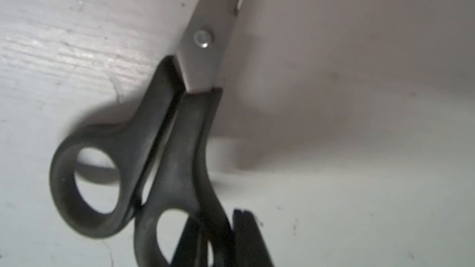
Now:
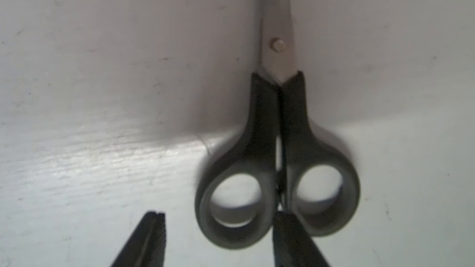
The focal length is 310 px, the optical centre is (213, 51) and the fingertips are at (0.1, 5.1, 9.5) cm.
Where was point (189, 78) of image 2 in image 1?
[114, 6]
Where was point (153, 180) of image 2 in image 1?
[44, 105]
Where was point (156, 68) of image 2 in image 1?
out of view
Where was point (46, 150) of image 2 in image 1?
out of view
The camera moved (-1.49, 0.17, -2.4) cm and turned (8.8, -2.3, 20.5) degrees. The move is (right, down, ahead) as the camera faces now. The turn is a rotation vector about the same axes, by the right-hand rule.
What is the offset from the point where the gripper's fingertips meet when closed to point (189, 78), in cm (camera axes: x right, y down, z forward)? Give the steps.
Match in image 1: (114, 6)
Lens distortion: small
Corrected for the turn = (114, 6) rotated by (-8.8, 2.3, -20.5) degrees = (127, 88)
Shift in x = 127 - 189 = -62 px
Pixels from centre = 127 - 213 = -86 px
Depth = (focal length * move right - pixels from centre * move ahead) / shift = (310 * (-1.49) - (-86) * (-2.4)) / (-62) = (-461.9 - 206.4) / (-62) = -668.3 / (-62) = 10.8 cm
Right of the camera = (x - centre x) * depth / focal length = (189 - 213) * 10.8 / 310 = -0.8 cm
Down from the camera = (y - centre y) * depth / focal length = (78 - 51) * 10.8 / 310 = 0.9 cm
From the fingertips = (right, down, depth) - fingertips = (-0.8, 0.9, 10.8) - (0.1, 5.1, 9.5) = (-0.9, -4.2, 1.3) cm
Between the fingers? no
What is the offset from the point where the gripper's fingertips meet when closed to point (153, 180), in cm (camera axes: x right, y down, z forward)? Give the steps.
Match in image 1: (44, 105)
Lens distortion: small
Corrected for the turn = (44, 105) rotated by (-8.8, 2.3, -20.5) degrees = (90, 210)
Shift in x = 90 - 153 = -63 px
Pixels from centre = 90 - 213 = -123 px
Depth = (focal length * move right - pixels from centre * move ahead) / shift = (310 * (-1.49) - (-123) * (-2.4)) / (-63) = (-461.9 - 295.2) / (-63) = -757.1 / (-63) = 12.0 cm
Right of the camera ~ -2.3 cm
Down from the camera ~ 4.7 cm
From the fingertips = (right, down, depth) - fingertips = (-2.3, 4.7, 12.0) - (0.1, 5.1, 9.5) = (-2.4, -0.4, 2.5) cm
Between the fingers? no
